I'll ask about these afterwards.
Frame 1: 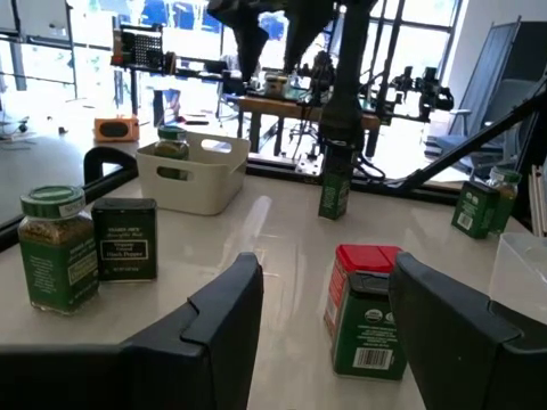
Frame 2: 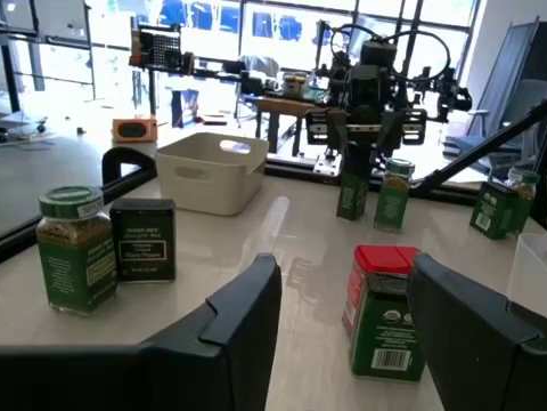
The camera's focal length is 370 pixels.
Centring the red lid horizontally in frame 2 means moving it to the left.
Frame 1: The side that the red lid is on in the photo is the right.
